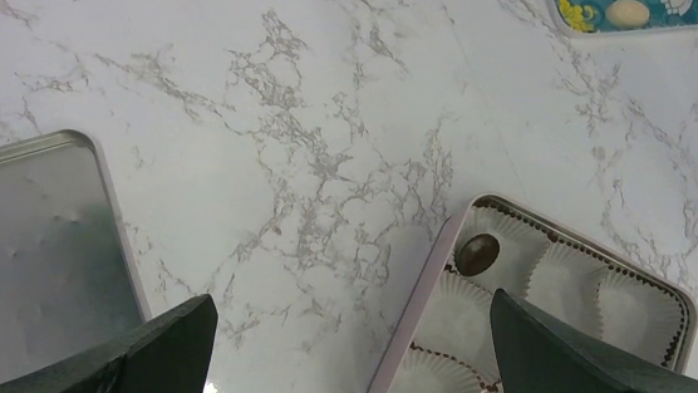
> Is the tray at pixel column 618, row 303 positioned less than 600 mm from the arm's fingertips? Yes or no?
yes
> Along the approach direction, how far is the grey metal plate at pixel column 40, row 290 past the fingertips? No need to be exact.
112 mm
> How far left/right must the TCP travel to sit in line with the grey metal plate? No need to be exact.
left by 218 mm
